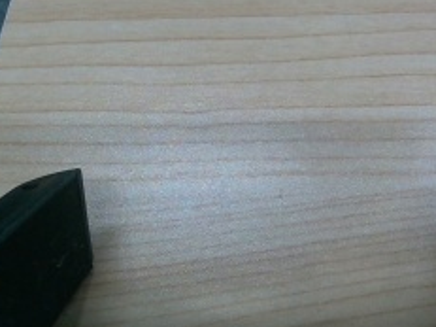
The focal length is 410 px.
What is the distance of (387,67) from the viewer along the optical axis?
119 millimetres

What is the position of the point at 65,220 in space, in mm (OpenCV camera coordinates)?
(-28, 10, 76)

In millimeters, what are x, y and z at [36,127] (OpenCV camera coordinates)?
(-50, -10, 117)

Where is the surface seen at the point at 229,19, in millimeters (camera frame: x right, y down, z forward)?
(4, -45, 130)

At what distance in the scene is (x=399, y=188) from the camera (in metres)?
0.10

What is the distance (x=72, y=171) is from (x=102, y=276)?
29 millimetres

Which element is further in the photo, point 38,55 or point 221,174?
point 38,55

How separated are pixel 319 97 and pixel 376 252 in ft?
0.15

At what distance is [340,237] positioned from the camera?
0.321 feet

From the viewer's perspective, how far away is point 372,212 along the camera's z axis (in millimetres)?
100

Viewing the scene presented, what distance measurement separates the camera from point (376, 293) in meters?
0.09

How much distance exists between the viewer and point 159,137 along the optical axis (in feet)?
0.37

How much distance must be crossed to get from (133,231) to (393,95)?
0.266 ft

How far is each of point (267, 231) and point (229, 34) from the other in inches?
2.50

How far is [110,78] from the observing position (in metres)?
0.12

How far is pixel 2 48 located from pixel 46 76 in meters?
0.02

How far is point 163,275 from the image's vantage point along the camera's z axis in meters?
0.10

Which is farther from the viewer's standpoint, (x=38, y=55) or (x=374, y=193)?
(x=38, y=55)

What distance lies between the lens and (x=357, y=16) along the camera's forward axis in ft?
0.42

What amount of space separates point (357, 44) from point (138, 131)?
0.07 meters
